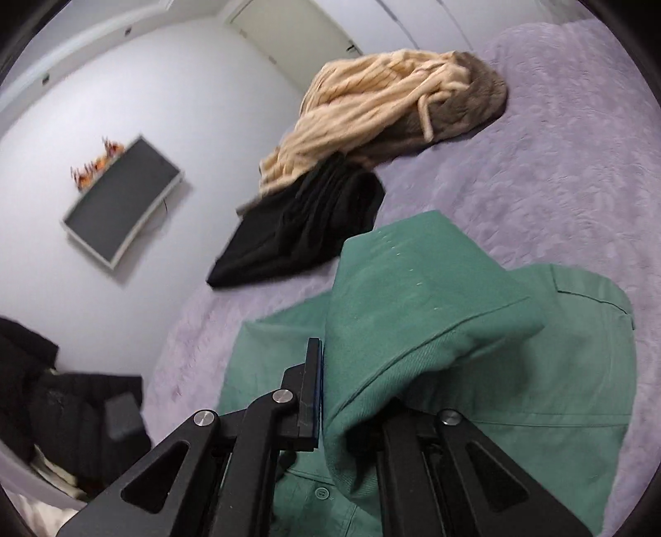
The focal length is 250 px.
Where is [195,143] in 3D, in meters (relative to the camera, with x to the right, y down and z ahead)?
(-0.866, -0.929, 1.375)

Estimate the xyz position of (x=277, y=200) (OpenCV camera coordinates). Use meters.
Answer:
(-0.118, -0.205, 0.617)

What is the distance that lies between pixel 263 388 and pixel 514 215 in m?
0.389

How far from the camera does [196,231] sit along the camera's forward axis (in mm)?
1399

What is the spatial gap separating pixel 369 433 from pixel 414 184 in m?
0.414

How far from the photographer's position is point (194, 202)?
4.556 feet

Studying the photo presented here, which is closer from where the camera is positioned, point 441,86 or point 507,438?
point 507,438

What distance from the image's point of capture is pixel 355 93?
1.713 ft

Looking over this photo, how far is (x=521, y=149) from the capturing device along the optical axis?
280 millimetres

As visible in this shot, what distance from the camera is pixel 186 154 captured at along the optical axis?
4.373 feet

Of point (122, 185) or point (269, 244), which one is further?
point (122, 185)

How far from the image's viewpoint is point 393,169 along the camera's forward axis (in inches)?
18.44

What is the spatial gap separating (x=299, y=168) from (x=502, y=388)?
640mm

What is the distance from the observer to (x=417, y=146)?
1.458 feet

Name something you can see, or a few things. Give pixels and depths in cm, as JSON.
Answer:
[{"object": "dark screen", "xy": [124, 203], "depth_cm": 102.0}]

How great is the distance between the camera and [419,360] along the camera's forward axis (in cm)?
6.9

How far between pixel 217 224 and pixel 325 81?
1190mm

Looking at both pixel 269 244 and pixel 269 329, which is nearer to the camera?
pixel 269 329
